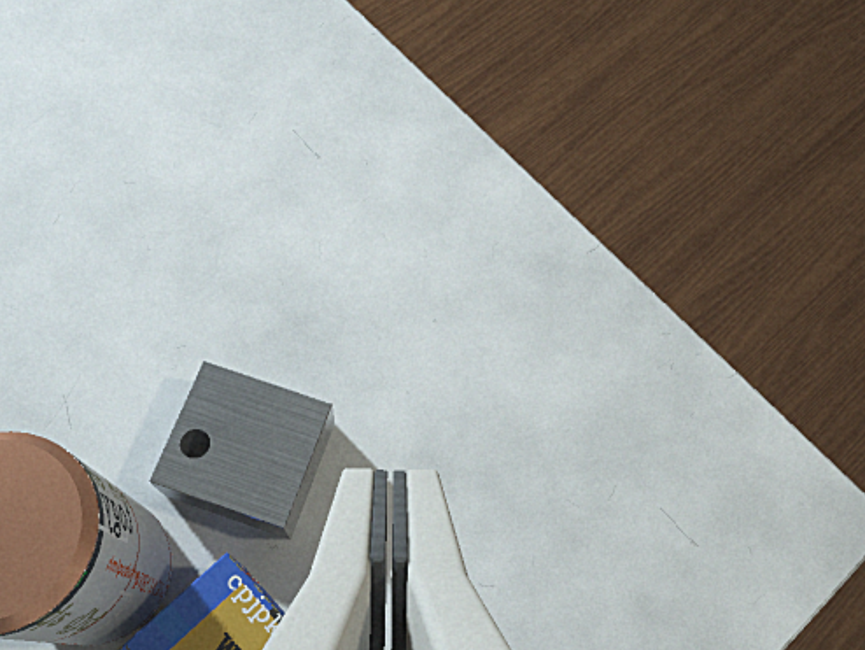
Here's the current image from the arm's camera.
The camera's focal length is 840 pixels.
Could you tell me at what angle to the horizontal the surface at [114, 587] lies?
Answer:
90 deg
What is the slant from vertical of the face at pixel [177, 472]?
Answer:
90 deg
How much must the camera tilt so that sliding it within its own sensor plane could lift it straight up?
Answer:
67 deg
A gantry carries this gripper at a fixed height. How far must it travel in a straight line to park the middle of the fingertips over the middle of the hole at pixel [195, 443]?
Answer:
11.0 cm
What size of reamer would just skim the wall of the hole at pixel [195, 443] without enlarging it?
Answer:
1.3 cm
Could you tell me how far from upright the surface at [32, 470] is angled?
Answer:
90 deg
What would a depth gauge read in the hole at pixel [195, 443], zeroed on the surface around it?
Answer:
2.4 cm
